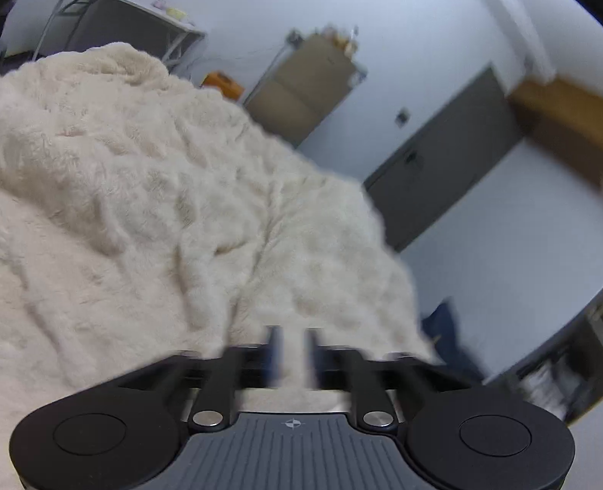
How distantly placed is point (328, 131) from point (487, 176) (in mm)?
1500

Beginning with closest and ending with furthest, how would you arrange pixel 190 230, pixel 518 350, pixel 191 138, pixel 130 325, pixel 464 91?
pixel 130 325
pixel 190 230
pixel 191 138
pixel 518 350
pixel 464 91

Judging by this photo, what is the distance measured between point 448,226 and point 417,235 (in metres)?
0.319

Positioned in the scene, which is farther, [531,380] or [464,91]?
[464,91]

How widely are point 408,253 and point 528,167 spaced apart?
1.407 metres

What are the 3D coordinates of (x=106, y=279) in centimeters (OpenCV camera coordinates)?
(-24.6, 3.8, 30.1)

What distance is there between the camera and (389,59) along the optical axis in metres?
1.613

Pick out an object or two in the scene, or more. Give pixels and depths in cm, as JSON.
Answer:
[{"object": "bare blanket", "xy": [150, 187], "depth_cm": 40.2}]

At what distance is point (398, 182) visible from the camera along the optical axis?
7.152ft

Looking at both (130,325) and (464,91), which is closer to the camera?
(130,325)

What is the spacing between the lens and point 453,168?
2109 mm

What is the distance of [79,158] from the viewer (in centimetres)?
29.8

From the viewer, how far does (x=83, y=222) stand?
306 mm

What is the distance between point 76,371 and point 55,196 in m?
0.231

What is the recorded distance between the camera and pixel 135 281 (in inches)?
13.06

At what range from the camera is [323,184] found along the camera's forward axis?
2.240ft

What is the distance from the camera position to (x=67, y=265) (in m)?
0.270

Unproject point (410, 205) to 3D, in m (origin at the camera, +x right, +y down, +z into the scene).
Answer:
(0.917, -0.342, 2.314)
